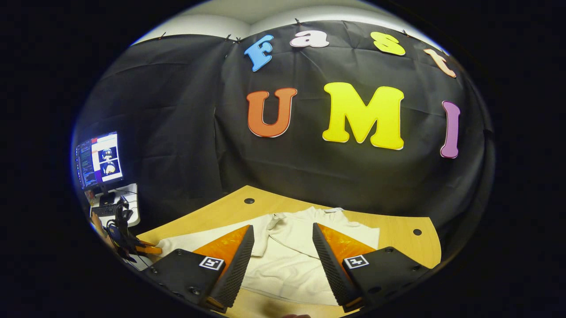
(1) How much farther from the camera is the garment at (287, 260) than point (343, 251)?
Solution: ~243 mm
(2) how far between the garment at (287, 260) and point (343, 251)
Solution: ~352 mm
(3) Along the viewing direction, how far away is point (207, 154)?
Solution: ~907 mm
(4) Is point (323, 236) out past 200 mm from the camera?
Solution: no
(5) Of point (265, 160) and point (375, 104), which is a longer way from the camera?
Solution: point (265, 160)
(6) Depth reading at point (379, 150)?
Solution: ~515 mm
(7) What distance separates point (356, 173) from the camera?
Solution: ~587 mm
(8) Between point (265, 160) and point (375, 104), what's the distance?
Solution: ~665 mm
